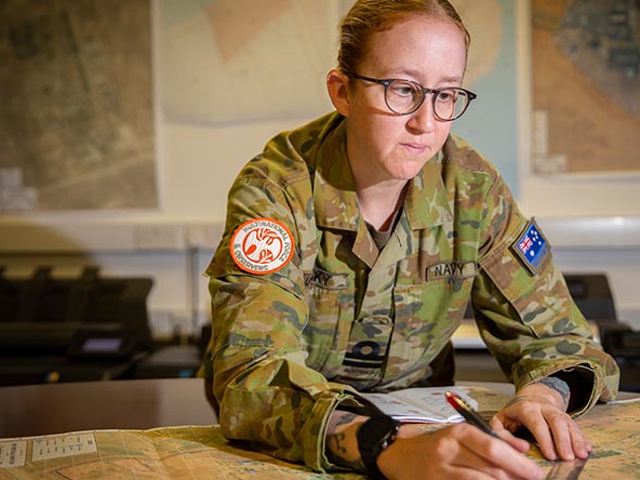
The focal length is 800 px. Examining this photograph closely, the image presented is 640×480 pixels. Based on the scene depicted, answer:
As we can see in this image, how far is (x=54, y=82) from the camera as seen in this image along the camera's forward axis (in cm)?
336

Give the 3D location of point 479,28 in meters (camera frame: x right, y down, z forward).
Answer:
(0.61, -0.81, 3.06)

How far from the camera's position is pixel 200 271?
131 inches

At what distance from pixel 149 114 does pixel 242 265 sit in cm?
228

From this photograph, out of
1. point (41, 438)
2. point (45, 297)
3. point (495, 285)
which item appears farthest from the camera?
point (45, 297)

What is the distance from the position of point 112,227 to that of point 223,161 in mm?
520

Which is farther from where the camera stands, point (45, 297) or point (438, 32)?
point (45, 297)

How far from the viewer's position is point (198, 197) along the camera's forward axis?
330 cm

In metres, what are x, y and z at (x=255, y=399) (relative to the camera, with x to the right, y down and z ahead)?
(-0.08, 0.21, 1.05)

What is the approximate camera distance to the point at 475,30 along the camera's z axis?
10.1 feet

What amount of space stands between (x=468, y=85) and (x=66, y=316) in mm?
1717

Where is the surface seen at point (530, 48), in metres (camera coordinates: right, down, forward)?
(0.81, -0.74, 3.04)

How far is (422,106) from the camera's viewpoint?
1.20 metres

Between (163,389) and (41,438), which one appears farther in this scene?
(163,389)

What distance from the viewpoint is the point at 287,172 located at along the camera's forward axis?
1.33m

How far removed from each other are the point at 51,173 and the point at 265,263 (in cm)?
246

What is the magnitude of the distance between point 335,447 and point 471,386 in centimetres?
48

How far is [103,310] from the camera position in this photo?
2944mm

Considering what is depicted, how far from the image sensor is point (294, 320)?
1.17 meters

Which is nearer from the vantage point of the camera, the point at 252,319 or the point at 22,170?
the point at 252,319

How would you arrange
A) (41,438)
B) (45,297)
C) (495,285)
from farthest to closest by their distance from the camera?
(45,297)
(495,285)
(41,438)

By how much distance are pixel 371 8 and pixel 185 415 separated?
70 cm

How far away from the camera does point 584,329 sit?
1310 millimetres
